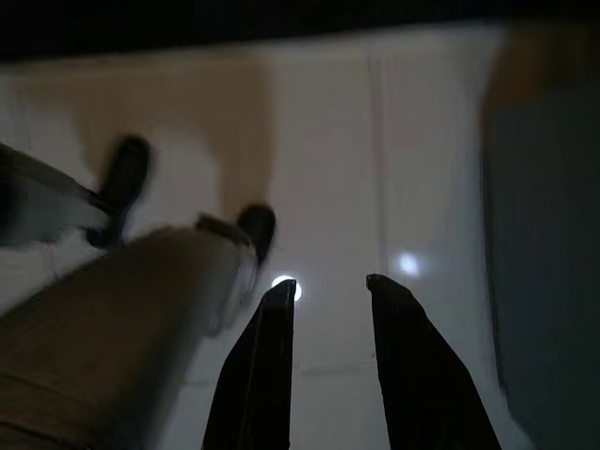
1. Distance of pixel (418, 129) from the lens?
Roughly 0.611 metres
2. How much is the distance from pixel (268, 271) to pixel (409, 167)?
Roughly 0.288 metres
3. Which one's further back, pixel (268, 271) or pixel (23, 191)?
Pixel (268, 271)
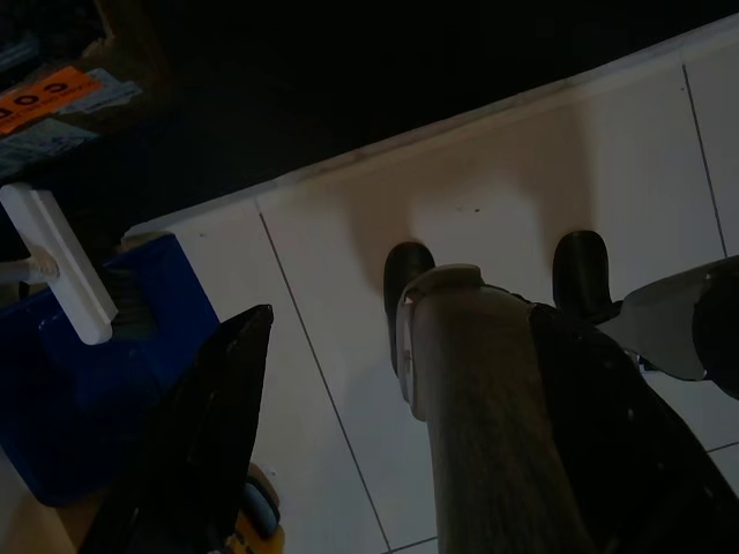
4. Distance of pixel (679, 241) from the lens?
Roughly 0.637 metres
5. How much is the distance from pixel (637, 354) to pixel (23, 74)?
Roughly 0.637 metres
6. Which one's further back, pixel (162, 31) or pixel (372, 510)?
Pixel (372, 510)
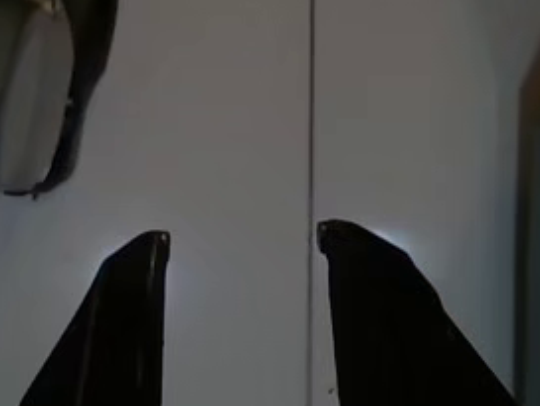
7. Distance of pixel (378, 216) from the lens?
Roughly 0.672 metres
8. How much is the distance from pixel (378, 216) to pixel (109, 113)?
Roughly 0.233 metres
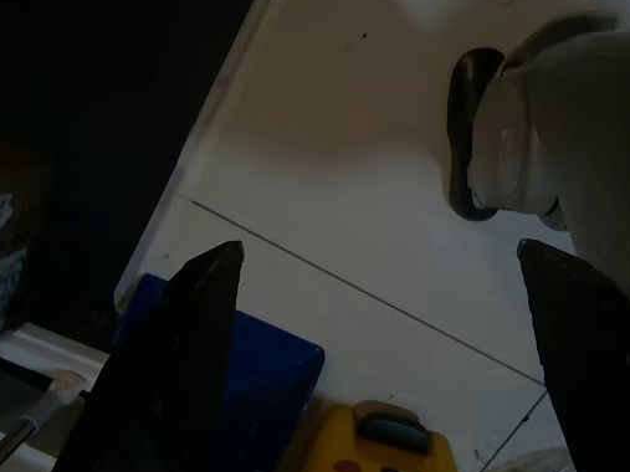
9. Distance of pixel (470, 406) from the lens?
Roughly 0.697 metres
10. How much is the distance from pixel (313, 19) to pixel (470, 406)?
Roughly 0.541 metres
